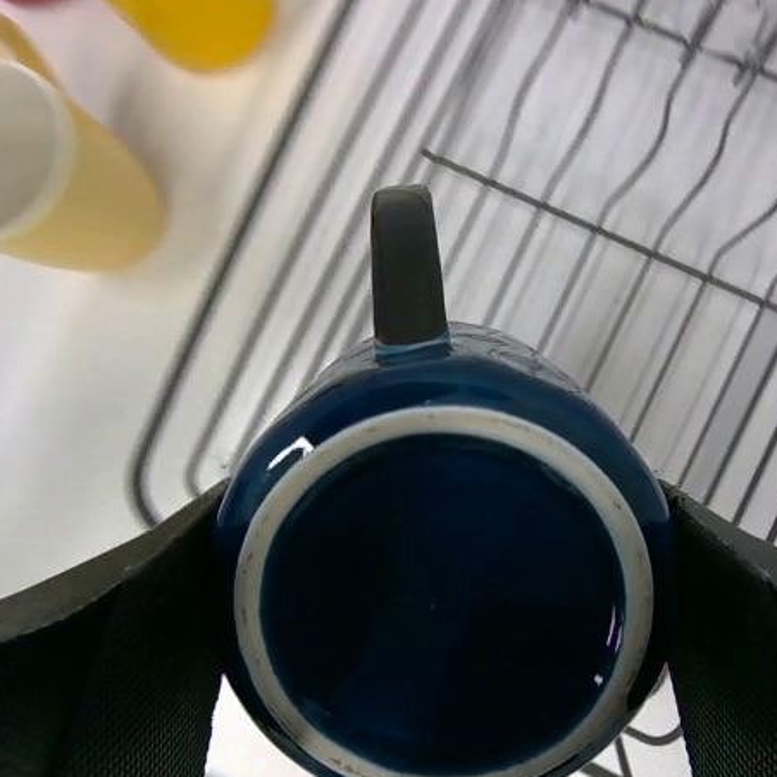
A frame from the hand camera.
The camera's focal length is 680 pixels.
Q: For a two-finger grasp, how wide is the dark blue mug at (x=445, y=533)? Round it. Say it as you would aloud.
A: three inches
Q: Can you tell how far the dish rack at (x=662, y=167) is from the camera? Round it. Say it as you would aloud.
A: fourteen inches
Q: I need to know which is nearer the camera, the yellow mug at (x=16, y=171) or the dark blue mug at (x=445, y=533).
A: the dark blue mug
